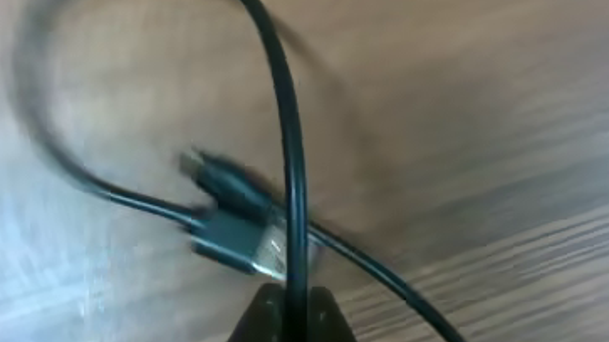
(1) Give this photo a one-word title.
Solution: Tangle
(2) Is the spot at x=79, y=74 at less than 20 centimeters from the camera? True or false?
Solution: True.
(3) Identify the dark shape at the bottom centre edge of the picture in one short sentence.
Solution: It is the dark tip of the gripper holding the camera's tool.
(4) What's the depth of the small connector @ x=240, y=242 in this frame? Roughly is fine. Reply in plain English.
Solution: That's 15 centimeters.
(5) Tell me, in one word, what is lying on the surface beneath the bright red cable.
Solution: Black
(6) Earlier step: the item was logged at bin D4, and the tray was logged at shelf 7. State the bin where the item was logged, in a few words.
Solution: Bin D4
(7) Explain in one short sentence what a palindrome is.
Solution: A palindrome is a word or phrase that reads the same forwards and backwards.
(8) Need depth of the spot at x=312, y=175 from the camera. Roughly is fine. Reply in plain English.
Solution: It's 16 centimeters away.
